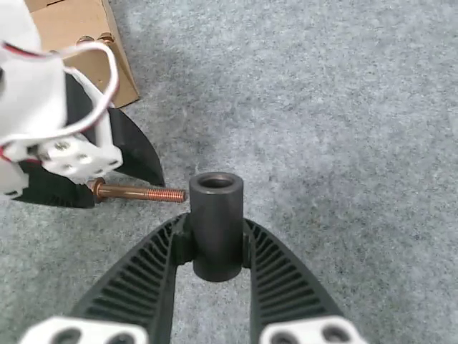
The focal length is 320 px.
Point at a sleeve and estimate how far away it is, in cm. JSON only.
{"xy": [217, 211], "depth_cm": 11.6}
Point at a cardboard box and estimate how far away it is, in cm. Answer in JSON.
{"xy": [79, 21], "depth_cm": 35.1}
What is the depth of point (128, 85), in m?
0.275
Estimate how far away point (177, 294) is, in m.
0.219
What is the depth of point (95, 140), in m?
0.157
